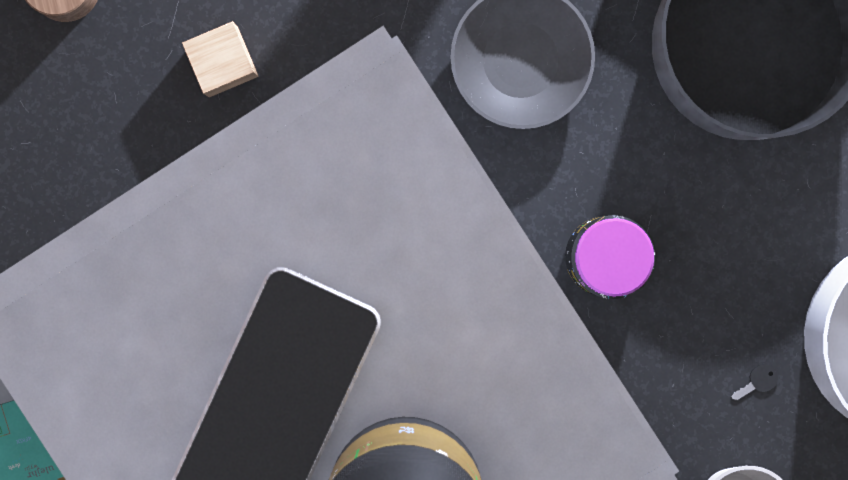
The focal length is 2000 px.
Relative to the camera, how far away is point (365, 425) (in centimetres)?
114.5

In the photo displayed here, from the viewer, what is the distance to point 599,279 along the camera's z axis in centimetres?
160.7

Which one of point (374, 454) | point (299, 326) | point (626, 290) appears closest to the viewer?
point (374, 454)

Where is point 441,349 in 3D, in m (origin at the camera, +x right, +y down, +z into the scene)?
(0.010, 0.063, 1.145)

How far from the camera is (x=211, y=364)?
1.145 meters

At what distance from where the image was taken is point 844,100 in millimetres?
1610

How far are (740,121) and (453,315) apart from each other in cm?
62.7

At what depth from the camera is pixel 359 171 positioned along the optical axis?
1145 millimetres

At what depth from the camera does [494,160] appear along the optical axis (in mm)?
1705

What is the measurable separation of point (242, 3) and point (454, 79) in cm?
19.6

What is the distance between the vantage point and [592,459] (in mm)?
1145

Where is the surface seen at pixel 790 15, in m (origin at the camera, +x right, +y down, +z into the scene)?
(0.311, -0.191, 1.700)

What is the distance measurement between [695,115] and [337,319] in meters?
0.595

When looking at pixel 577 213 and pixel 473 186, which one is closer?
pixel 473 186

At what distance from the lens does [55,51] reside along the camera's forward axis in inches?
67.11

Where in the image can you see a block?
(220, 59)

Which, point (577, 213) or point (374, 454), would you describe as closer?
point (374, 454)

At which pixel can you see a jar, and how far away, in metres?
(610,257), 1.607 metres

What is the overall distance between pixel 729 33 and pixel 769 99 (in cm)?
6.6
